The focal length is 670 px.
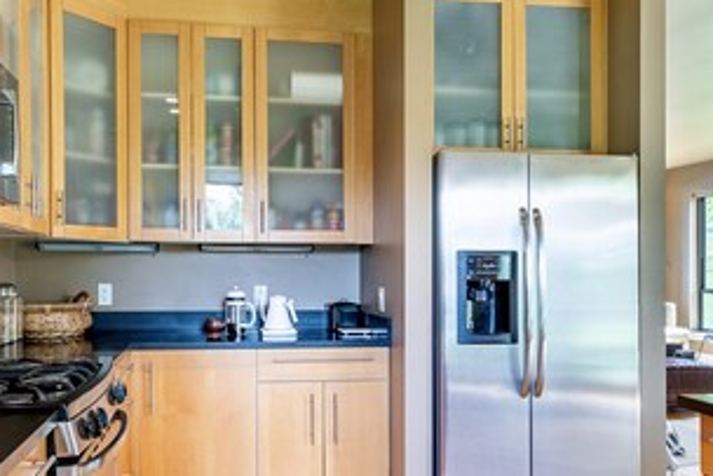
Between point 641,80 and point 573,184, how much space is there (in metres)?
0.60

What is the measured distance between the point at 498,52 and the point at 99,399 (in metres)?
2.37

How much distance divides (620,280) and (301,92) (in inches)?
67.0

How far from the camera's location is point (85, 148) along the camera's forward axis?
2948 millimetres

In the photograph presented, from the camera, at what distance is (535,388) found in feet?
9.30

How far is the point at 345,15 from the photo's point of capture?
3.35 meters

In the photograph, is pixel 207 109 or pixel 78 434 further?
pixel 207 109

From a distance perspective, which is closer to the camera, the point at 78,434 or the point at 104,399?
the point at 78,434

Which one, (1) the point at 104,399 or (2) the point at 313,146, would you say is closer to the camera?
(1) the point at 104,399

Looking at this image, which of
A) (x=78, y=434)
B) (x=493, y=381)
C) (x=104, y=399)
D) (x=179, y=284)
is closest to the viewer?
(x=78, y=434)

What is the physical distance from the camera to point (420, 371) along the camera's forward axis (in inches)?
111

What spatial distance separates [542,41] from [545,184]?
0.82 metres

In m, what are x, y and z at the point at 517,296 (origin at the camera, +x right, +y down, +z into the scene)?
(0.66, 0.25, 2.84)

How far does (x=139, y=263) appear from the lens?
3.37 m

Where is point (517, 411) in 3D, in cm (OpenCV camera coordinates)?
(67, 73, 283)

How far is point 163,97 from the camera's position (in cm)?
316

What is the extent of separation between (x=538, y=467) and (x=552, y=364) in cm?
44

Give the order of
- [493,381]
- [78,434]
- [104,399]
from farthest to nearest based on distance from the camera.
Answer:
[493,381]
[104,399]
[78,434]

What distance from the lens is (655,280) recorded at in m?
3.07

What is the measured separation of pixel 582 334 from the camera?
2928 millimetres

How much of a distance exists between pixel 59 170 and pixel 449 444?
2014 mm

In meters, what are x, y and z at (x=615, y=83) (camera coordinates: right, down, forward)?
(1.21, -0.72, 3.29)

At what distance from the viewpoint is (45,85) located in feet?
9.00
